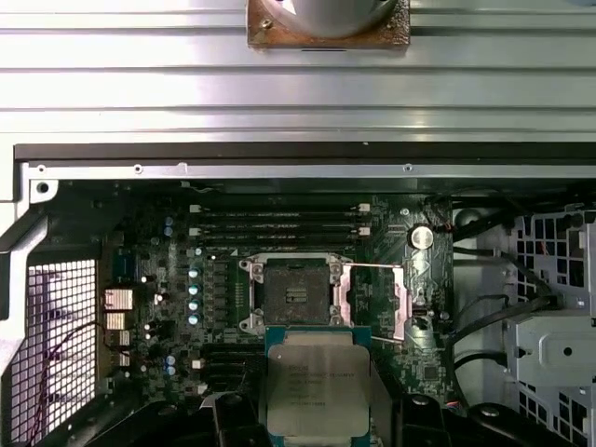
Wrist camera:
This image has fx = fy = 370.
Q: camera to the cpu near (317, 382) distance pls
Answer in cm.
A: 15.2 cm
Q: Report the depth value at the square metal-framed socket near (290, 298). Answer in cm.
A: 33.2 cm
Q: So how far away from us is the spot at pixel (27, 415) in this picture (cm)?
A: 21.0 cm
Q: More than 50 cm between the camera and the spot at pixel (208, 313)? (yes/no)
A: no
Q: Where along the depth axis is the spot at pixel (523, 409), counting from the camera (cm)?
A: 33.2 cm
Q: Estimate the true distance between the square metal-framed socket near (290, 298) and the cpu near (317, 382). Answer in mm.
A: 181 mm
